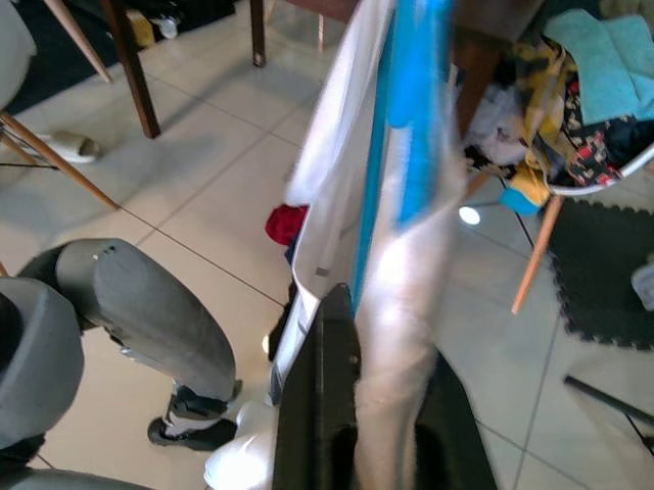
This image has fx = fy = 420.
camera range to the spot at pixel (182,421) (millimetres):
697
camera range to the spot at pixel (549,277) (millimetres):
1214
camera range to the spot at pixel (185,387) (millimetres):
618
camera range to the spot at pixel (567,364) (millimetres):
1035
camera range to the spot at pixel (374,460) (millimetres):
60
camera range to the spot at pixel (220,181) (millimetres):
1319
